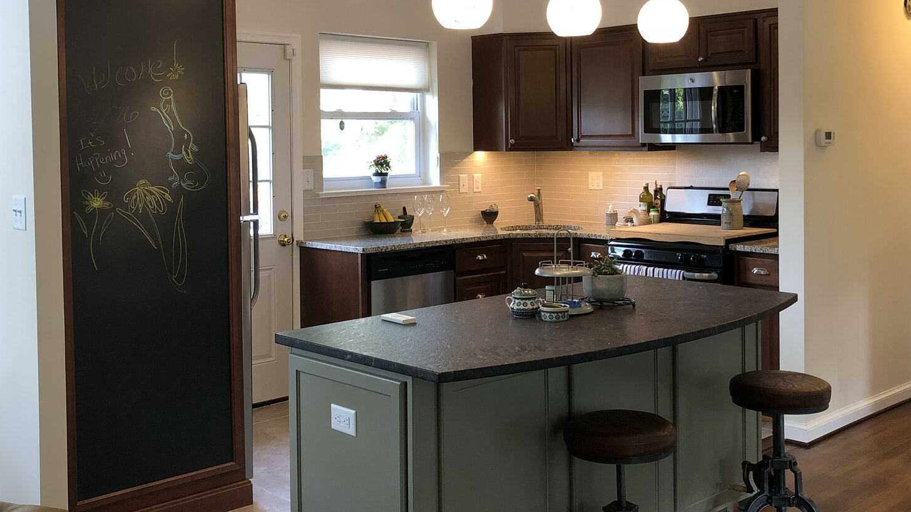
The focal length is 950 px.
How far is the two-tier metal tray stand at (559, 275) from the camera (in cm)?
340.0
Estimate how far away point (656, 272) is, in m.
5.371
